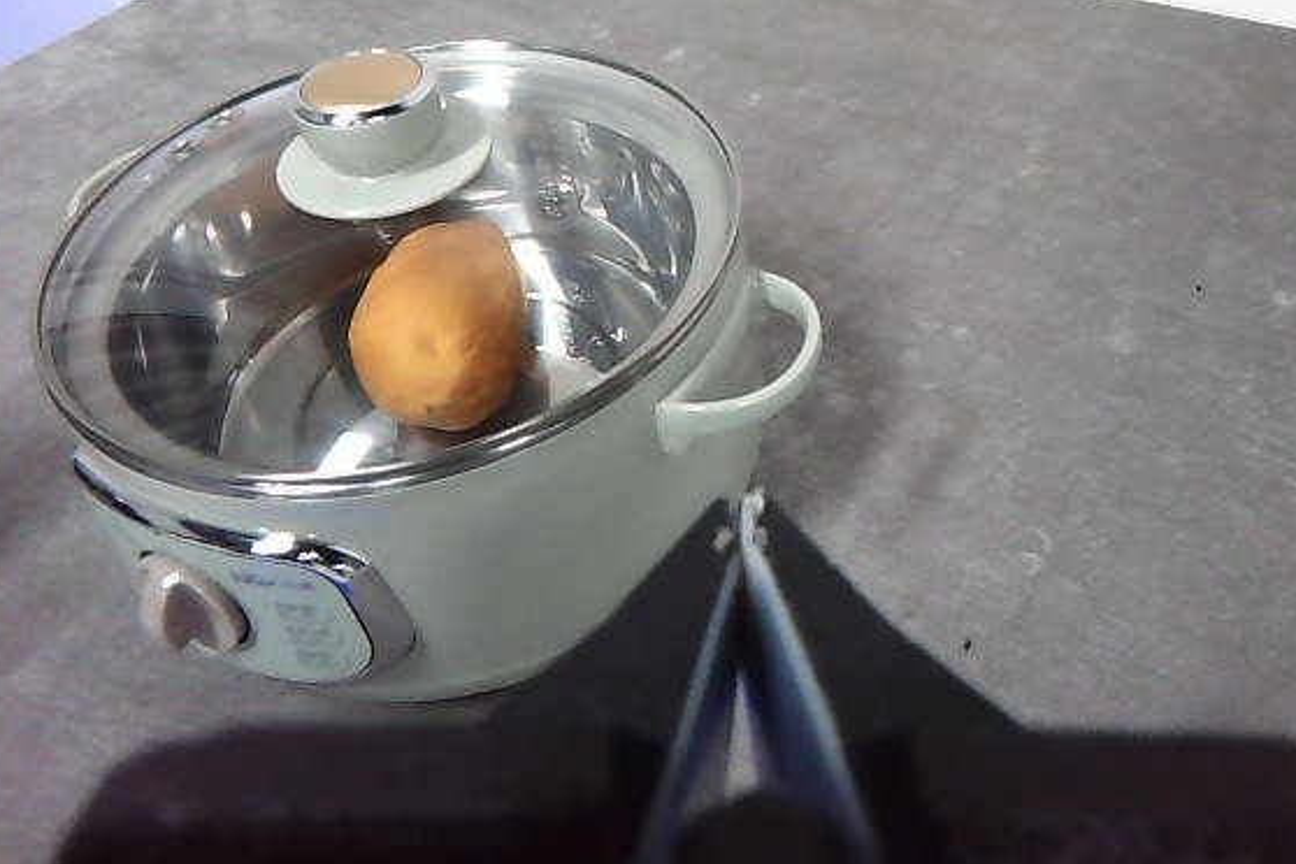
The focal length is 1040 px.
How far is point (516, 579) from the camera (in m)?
0.329
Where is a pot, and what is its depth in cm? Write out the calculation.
Location: (310, 540)
Edges: (103, 526), (738, 208)
Apparent size = sqrt((738 - 103)^2 + (526 - 208)^2) = 710 px
Physical size: about 22.3 cm
Distance = focal length * physical size / apparent size = 1040 * 22.3 / 710 = 32.7 cm
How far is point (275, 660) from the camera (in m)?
0.332
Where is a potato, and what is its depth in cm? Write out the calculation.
Location: (437, 335)
Edges: (424, 228), (451, 428)
Apparent size = sqrt((451 - 424)^2 + (428 - 228)^2) = 202 px
Physical size: about 8.1 cm
Distance = focal length * physical size / apparent size = 1040 * 8.1 / 202 = 41.7 cm
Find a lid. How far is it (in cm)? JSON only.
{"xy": [200, 296], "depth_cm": 39.7}
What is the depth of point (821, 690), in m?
0.084
